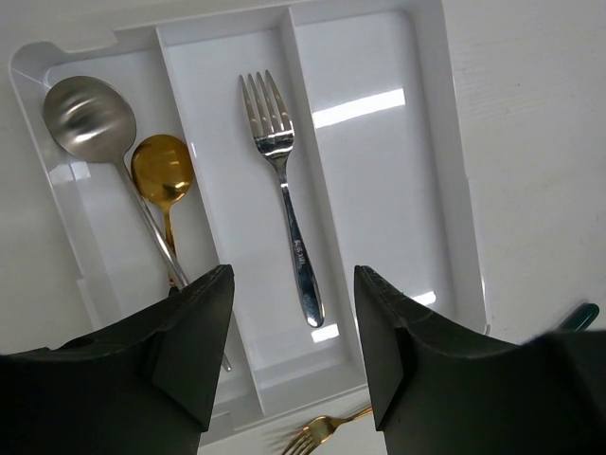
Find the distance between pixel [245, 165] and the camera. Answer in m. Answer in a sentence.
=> Judging by eye, pixel [245, 165] is 0.263 metres from the camera.
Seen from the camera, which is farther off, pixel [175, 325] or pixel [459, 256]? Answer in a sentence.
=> Checking pixel [175, 325] against pixel [459, 256], the farther from the camera turns out to be pixel [459, 256].
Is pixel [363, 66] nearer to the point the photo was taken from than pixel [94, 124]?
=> no
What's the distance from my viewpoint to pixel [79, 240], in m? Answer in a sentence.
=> From where the picture was taken, pixel [79, 240] is about 0.227 metres away.
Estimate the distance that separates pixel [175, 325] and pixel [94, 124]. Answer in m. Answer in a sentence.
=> Pixel [94, 124] lies at a distance from pixel [175, 325] of about 0.186 metres.
